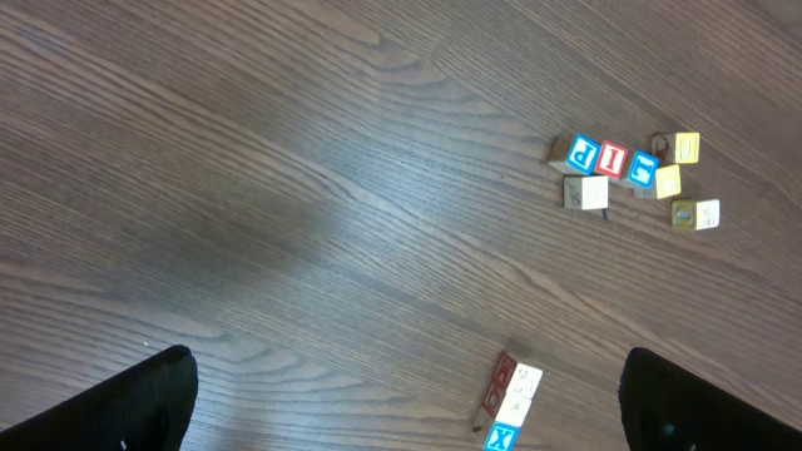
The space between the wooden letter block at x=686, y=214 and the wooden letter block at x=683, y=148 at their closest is 0.041 m.
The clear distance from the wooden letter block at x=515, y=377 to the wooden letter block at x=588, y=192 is 0.154 m.
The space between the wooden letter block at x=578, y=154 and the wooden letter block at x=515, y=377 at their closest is 0.184 m.
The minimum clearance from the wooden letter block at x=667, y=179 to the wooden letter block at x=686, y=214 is 0.026 m.
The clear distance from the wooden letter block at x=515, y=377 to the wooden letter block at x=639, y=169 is 0.199 m.
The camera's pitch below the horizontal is 74°.
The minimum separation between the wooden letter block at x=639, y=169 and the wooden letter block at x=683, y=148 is 0.020 m.
